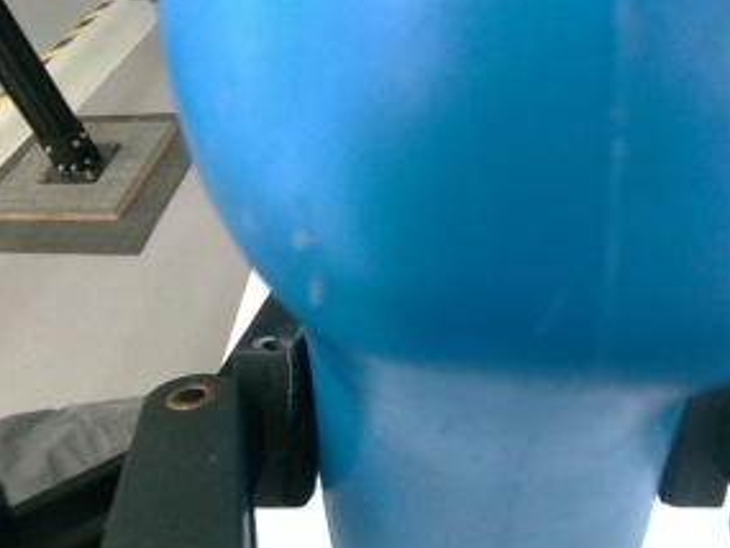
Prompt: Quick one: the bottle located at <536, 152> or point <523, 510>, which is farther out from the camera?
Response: point <523, 510>

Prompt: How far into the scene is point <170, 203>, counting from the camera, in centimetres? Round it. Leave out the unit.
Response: 148

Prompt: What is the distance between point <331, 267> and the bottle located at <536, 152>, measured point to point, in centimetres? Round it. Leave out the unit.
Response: 2

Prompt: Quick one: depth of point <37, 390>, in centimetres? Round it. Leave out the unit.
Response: 115

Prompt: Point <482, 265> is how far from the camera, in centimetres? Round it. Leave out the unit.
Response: 4

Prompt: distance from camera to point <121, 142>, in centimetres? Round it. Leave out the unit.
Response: 170

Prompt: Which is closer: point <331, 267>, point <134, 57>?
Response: point <331, 267>

